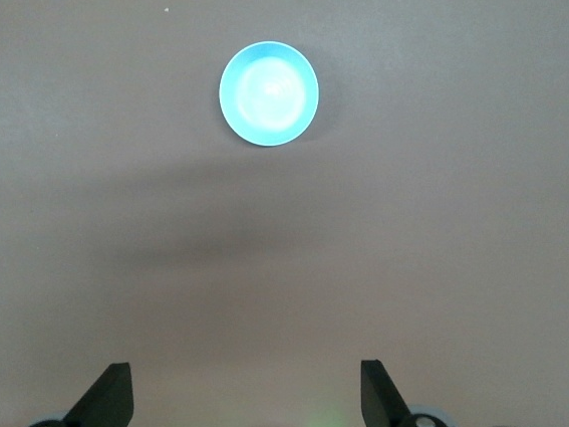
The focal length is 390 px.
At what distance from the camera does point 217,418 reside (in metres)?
0.652

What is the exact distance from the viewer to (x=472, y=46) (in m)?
0.494

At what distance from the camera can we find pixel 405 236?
22.07 inches

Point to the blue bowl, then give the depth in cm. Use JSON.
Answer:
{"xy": [270, 94], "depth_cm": 50.5}

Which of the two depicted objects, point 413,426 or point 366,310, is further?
point 366,310

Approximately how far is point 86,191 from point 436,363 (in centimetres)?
59.5

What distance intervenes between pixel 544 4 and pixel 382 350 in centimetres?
50.9

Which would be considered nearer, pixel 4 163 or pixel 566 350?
pixel 4 163

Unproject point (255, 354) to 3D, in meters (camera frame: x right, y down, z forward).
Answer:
(-0.047, 0.226, 0.617)

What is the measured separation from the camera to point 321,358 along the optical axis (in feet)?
2.022

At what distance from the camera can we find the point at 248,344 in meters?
0.612

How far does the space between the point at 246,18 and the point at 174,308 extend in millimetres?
426

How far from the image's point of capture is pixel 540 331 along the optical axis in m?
0.598

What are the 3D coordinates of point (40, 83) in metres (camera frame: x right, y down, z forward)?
(-0.327, -0.173, 0.511)

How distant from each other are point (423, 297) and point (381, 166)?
0.697 feet

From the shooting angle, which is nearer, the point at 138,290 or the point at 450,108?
the point at 450,108

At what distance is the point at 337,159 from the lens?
53.4cm

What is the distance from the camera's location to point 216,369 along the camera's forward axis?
2.051ft
